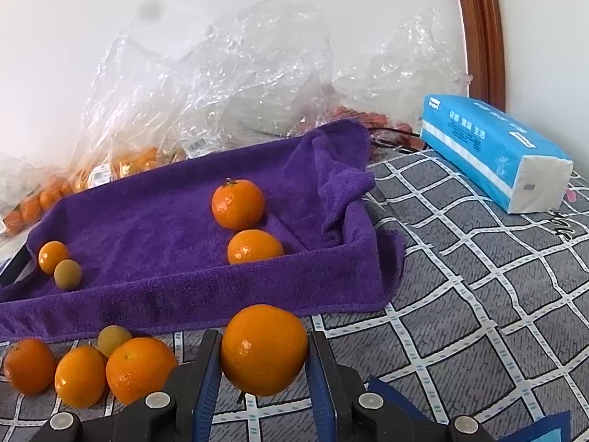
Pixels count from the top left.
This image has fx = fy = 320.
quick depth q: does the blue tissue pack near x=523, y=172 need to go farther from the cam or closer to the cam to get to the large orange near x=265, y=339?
Closer.
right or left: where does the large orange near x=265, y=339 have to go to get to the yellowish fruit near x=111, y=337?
Left.
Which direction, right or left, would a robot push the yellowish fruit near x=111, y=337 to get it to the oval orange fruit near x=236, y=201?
Right.
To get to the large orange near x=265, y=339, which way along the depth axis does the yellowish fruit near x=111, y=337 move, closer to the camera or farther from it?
Closer.
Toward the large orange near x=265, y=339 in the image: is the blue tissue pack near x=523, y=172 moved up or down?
Down.
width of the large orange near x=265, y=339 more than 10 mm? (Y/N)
Y.
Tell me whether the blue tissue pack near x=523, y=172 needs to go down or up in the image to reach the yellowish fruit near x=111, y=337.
Down.
